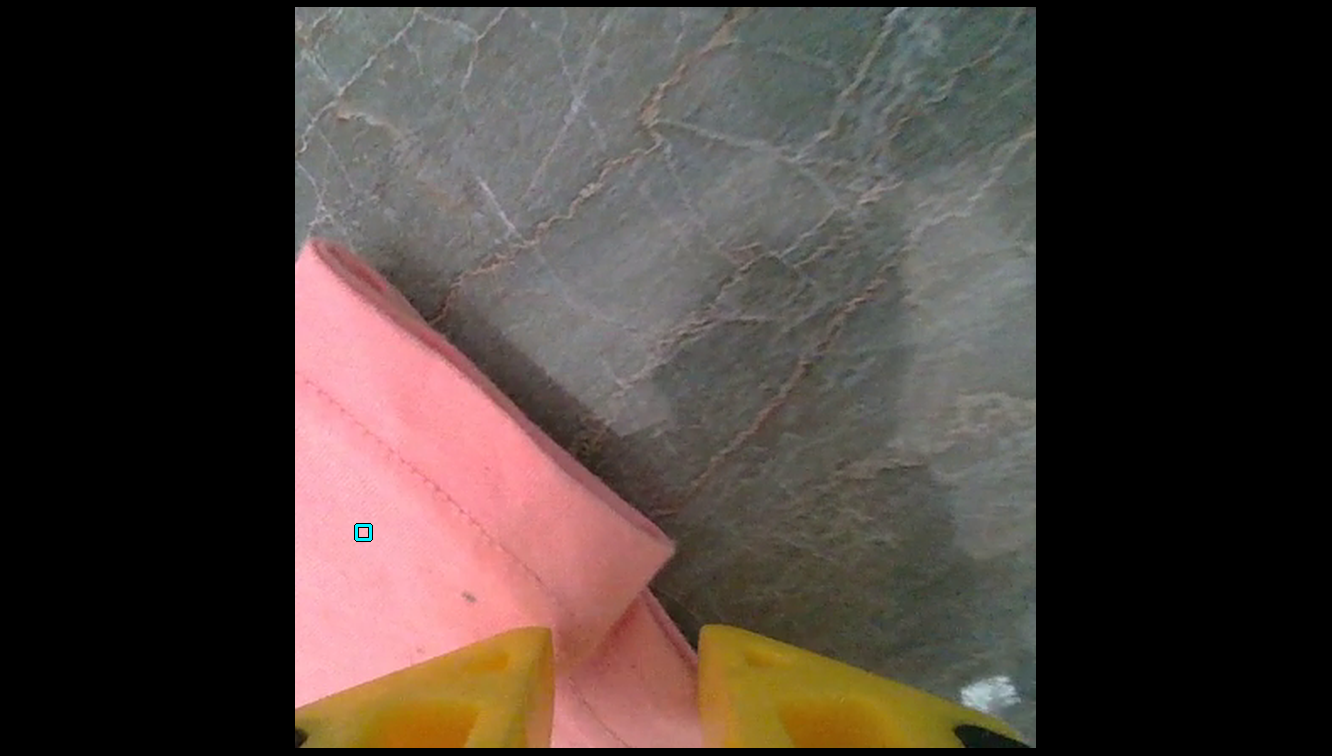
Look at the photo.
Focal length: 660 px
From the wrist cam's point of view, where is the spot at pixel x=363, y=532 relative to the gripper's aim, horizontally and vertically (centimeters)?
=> 4.0 centimetres to the left and 1.2 centimetres up
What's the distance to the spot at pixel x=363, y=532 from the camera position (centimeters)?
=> 10.0 centimetres
